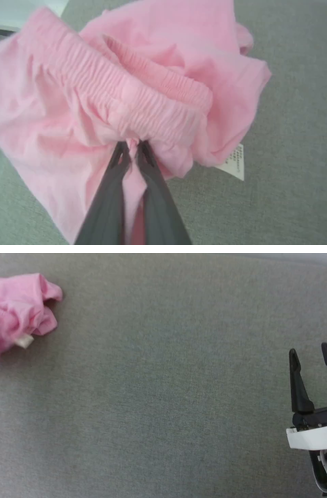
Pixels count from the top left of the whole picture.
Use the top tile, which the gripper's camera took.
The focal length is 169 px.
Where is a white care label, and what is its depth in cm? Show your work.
Pixel: (233, 163)
Opposite edges: (229, 174), (243, 145)
Apparent size = √((243 − 229)² + (174 − 145)²) = 32 px
Actual size ≈ 3.3 cm
Distance = focal length × actual size ÷ apparent size = 169 × 3.3 ÷ 32 = 17.4 cm
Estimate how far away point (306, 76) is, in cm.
20.6
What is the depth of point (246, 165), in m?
0.17
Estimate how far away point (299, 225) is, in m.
0.14
